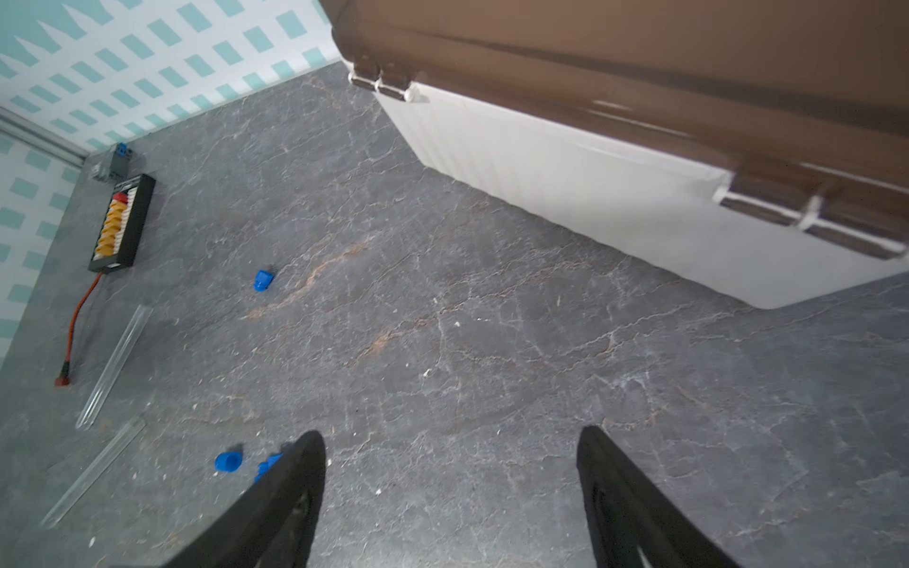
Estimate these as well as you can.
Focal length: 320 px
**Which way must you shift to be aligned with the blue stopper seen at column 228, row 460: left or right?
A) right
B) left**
B) left

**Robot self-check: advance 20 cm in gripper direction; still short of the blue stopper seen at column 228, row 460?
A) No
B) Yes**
A) No

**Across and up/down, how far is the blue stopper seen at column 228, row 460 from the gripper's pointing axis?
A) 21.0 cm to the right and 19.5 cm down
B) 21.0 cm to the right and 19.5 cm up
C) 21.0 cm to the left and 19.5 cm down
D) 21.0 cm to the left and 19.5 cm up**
C) 21.0 cm to the left and 19.5 cm down

